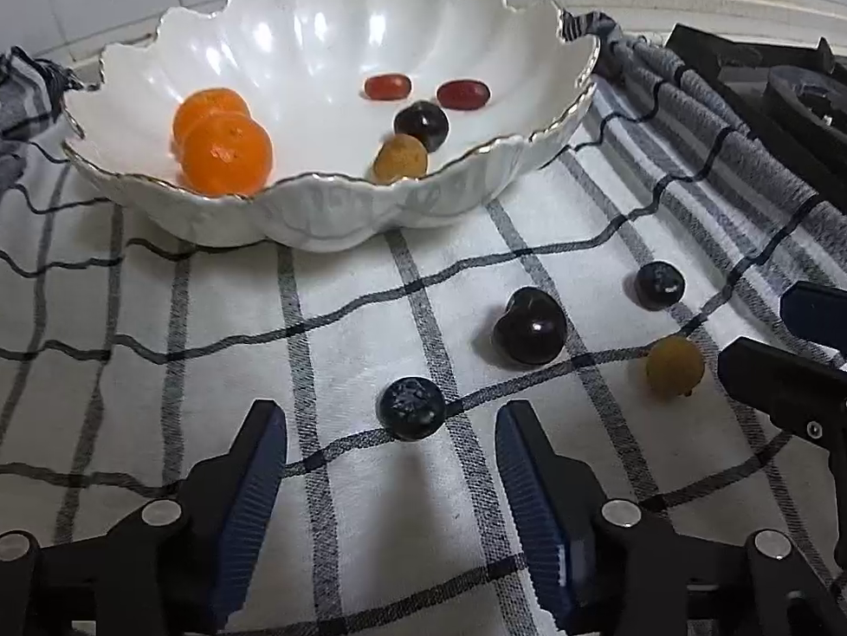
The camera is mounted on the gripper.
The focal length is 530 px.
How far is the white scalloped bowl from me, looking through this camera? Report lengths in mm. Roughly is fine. Around 357 mm
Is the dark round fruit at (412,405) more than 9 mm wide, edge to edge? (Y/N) Y
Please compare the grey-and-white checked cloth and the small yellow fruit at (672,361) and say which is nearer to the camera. The small yellow fruit
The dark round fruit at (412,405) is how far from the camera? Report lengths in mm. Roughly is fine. Around 174 mm
